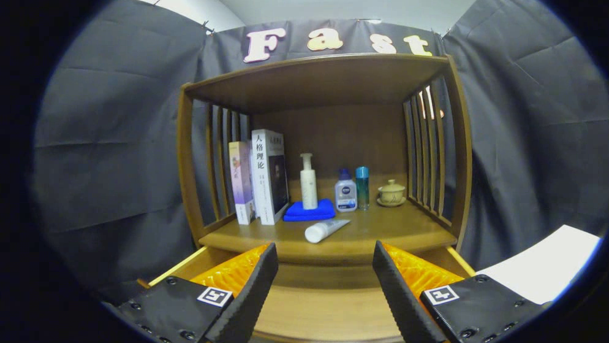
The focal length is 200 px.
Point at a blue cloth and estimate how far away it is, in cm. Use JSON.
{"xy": [297, 215], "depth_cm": 45.9}
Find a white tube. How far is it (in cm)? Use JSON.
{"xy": [319, 231], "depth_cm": 34.5}
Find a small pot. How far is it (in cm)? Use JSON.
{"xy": [389, 191], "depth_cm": 50.1}
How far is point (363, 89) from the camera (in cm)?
46.4
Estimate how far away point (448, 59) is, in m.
0.27
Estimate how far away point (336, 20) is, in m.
1.31
